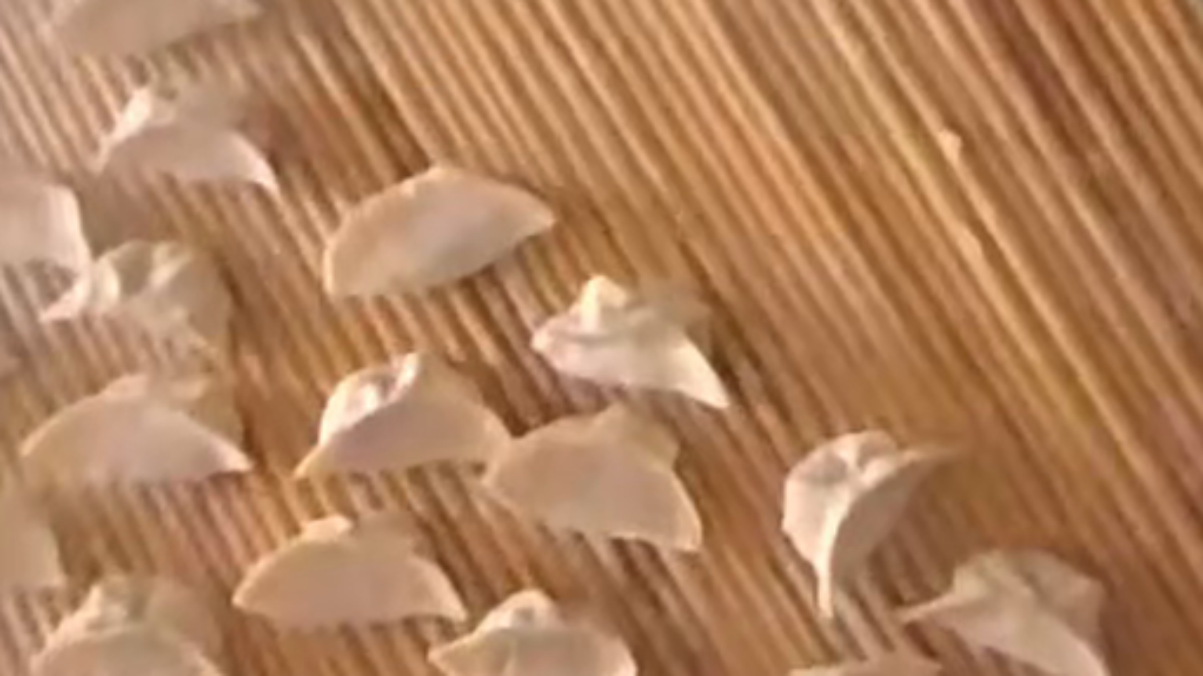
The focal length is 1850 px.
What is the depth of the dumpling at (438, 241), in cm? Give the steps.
Opposite edges: (323, 287), (533, 192)
True span ≈ 6.9 cm
Span in the image = √((533 - 323)² + (287 - 192)²) = 230 px
Distance from the camera = focal length · true span / span in the image = 1850 · 6.9 / 230 = 55.5 cm
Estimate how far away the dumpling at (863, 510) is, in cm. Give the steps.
Opposite edges: (940, 447), (822, 614)
True span ≈ 5.9 cm
Span in the image = √((940 - 822)² + (614 - 447)²) = 204 px
Distance from the camera = focal length · true span / span in the image = 1850 · 5.9 / 204 = 53.5 cm
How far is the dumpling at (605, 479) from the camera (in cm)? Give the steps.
Opposite edges: (480, 476), (699, 513)
True span ≈ 6.5 cm
Span in the image = √((699 - 480)² + (513 - 476)²) = 222 px
Distance from the camera = focal length · true span / span in the image = 1850 · 6.5 / 222 = 54.2 cm
